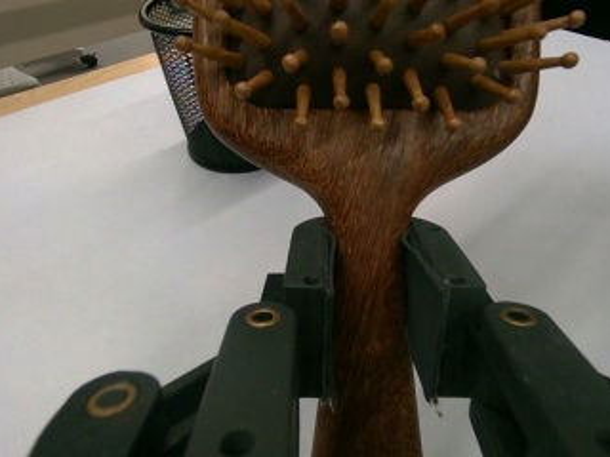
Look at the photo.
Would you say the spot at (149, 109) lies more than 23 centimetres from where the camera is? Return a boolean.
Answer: true
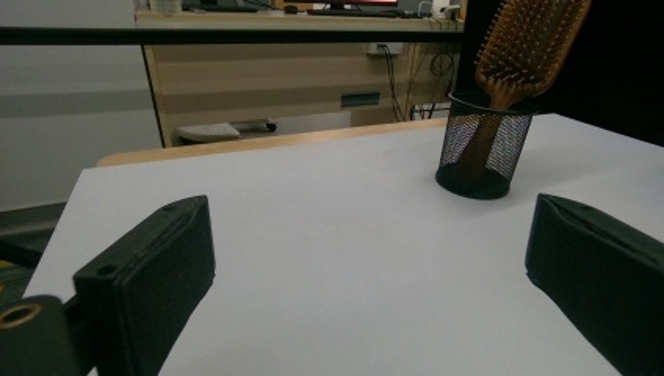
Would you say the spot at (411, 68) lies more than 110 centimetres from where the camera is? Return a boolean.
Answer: true
